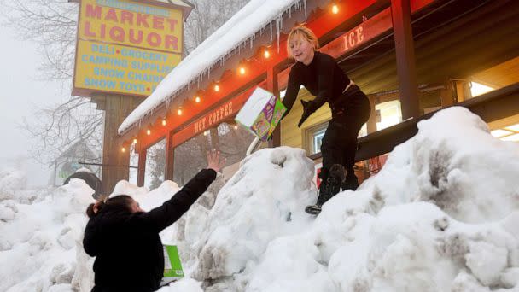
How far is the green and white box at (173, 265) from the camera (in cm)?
305.3
